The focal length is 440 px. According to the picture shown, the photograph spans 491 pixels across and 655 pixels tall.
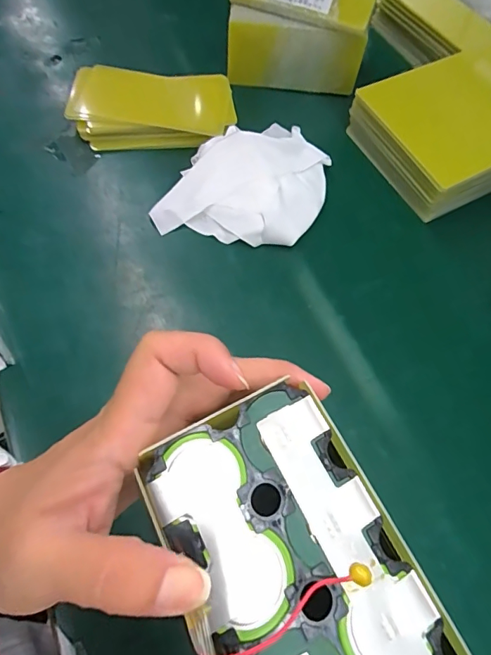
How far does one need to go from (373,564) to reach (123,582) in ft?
0.271

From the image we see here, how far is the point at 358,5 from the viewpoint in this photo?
393 millimetres

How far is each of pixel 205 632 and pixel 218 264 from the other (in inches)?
10.40

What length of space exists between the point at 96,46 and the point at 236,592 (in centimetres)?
52.4

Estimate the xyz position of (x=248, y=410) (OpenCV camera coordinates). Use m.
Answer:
(0.002, 0.032, 0.178)

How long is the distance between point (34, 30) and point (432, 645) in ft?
1.951

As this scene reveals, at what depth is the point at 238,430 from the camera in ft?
0.574

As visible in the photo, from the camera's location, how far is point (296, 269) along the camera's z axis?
0.366m

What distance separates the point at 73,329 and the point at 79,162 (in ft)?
0.541

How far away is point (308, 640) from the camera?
5.93 inches

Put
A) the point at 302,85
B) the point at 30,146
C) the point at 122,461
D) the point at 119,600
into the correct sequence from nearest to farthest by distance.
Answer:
the point at 119,600 < the point at 122,461 < the point at 30,146 < the point at 302,85

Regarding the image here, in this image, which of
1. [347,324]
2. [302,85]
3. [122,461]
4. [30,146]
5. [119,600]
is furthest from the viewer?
[302,85]

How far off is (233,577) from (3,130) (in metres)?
0.423

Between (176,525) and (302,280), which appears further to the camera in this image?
(302,280)

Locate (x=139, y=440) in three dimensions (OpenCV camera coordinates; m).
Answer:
(-0.038, 0.040, 0.170)

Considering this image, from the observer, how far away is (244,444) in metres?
0.174

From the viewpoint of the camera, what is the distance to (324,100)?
45.8 centimetres

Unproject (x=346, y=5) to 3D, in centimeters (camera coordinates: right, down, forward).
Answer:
(9.6, -30.8, 39.0)

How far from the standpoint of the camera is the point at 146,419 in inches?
6.74

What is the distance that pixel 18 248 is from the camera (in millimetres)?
360

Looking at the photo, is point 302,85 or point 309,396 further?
point 302,85

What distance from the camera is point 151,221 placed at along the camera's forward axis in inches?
14.81
